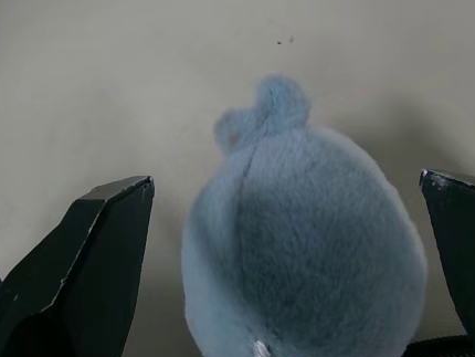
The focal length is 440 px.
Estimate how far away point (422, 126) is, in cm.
16.2
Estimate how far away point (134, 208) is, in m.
0.092
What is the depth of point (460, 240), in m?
0.087
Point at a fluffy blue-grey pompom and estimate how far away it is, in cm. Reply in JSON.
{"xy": [304, 229], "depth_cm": 9.5}
